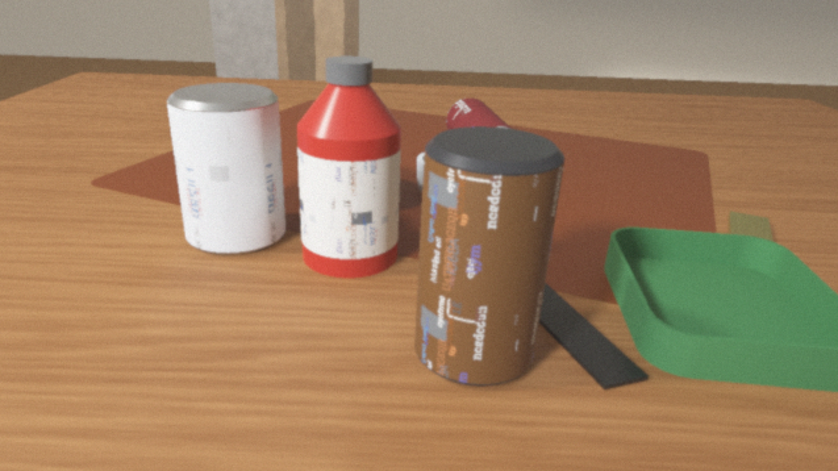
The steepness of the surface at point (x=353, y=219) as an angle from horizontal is 90 degrees.
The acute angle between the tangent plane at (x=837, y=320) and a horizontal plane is 90 degrees.
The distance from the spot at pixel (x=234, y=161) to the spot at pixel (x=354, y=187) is 8.6 cm.
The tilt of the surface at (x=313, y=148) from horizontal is 90 degrees.
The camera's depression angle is 25 degrees.
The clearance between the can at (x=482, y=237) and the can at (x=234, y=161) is 14.9 cm.
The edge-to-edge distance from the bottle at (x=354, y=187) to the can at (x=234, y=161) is 2.1 cm.
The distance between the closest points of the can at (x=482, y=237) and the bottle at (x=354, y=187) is 7.2 cm.
